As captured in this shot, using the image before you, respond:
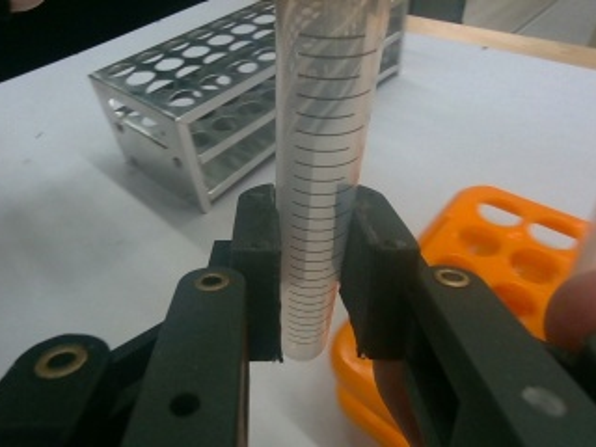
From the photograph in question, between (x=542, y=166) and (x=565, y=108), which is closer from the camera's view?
(x=542, y=166)

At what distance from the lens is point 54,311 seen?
0.221 meters

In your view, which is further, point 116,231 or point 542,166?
point 542,166

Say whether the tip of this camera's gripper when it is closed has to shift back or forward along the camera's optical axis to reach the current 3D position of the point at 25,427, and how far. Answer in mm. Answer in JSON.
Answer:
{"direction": "back", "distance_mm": 66}

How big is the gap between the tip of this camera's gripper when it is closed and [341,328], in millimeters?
53

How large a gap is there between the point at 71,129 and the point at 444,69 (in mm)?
352

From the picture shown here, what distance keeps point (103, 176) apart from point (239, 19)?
0.163m

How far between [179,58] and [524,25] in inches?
96.70

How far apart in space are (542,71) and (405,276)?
39.3 centimetres

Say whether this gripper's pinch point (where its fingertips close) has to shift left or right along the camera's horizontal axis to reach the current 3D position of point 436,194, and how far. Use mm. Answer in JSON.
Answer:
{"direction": "right", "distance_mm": 88}

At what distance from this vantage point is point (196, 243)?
9.91 inches

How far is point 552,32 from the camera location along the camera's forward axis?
2.112m

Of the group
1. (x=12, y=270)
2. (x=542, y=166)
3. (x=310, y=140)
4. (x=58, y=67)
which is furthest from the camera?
(x=58, y=67)

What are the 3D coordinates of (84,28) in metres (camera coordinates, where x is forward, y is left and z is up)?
(0.649, 0.353, 0.323)

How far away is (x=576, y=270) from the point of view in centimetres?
12.6

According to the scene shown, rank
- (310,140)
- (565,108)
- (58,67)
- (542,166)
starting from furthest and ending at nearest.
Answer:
1. (58,67)
2. (565,108)
3. (542,166)
4. (310,140)

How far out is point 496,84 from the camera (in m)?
0.366

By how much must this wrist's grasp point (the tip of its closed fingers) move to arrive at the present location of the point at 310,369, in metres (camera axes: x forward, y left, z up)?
(0.078, -0.002, -0.062)

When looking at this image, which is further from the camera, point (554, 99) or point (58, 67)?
point (58, 67)

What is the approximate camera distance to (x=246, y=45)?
0.921ft

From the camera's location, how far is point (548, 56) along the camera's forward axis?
0.441 meters

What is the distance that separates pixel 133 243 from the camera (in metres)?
0.255

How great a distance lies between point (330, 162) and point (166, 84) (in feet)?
0.707

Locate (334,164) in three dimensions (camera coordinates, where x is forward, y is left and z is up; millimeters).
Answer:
(66, -6, 9)

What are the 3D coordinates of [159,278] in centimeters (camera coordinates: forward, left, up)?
(23.4, 8.1, -3.2)

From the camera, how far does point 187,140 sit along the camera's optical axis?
23.2 centimetres

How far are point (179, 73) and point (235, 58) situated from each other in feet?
0.126
